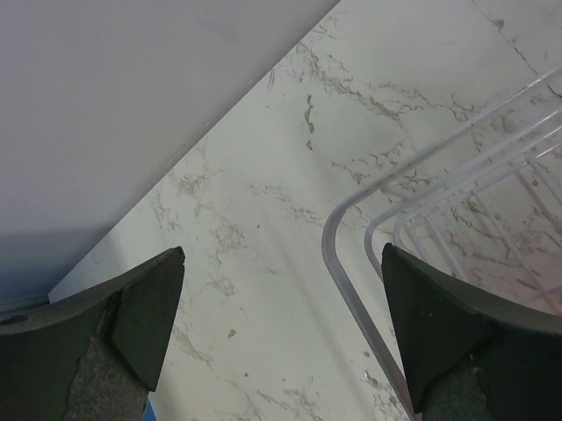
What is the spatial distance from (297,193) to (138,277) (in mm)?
181

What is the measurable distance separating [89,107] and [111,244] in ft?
0.692

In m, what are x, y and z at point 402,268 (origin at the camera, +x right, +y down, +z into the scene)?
(0.041, 0.020, 0.122)

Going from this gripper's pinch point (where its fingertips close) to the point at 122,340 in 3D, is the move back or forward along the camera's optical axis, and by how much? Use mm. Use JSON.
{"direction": "back", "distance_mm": 56}

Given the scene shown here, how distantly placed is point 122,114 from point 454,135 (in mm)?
235

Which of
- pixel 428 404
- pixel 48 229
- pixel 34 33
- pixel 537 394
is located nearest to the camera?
pixel 537 394

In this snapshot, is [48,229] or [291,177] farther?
[48,229]

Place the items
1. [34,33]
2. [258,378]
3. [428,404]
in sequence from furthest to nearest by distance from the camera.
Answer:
[258,378], [34,33], [428,404]

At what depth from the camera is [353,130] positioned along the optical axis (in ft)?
0.820

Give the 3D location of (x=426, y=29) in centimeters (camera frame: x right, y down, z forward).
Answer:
(9.2, -11.9, 22.3)

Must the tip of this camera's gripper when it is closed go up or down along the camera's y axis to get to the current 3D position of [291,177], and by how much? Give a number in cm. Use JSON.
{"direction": "up", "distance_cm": 4.6}

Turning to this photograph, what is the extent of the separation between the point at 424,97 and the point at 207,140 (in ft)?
0.628

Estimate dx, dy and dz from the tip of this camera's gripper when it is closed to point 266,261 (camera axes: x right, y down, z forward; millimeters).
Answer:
(-15, 24, 143)

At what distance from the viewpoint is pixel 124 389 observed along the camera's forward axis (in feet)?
0.311

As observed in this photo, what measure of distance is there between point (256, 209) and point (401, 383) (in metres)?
0.171

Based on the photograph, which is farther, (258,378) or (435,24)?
(258,378)

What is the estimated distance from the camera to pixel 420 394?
0.353ft

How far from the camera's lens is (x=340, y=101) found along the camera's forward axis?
25.5cm

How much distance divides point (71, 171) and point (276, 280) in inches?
7.68

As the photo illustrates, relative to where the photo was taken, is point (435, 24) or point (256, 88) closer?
point (435, 24)

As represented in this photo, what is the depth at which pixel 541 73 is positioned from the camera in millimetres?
193

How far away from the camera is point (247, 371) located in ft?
1.002

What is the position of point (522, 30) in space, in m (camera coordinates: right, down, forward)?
(0.136, -0.105, 0.197)

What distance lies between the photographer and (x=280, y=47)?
0.275 m

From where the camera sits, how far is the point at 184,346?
0.344m

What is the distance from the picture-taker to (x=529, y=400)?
0.063 metres

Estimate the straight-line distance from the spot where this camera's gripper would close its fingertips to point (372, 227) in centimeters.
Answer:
11.5
